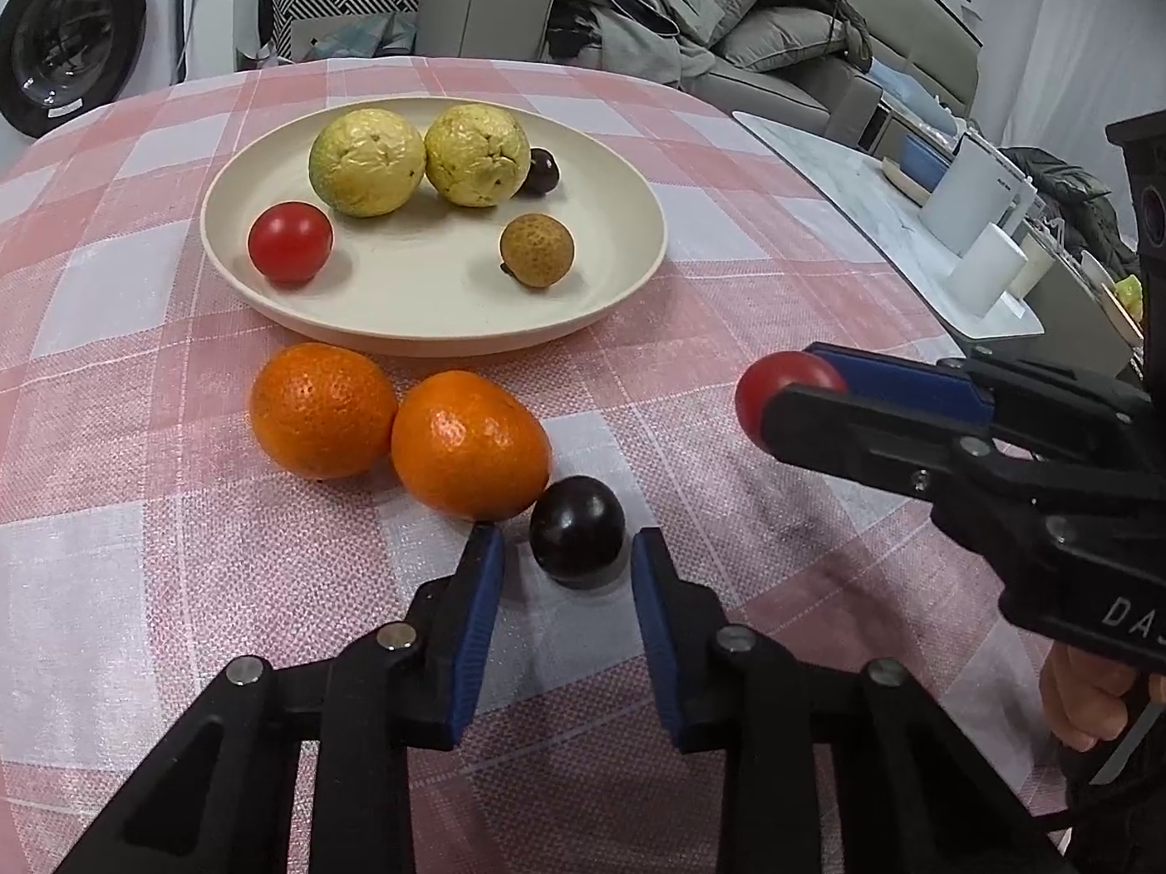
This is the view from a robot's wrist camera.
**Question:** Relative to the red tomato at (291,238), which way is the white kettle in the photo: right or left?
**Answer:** Right.

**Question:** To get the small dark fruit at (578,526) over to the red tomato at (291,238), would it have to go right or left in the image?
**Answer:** Left.

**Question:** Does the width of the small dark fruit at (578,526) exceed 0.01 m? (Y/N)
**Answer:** Y.

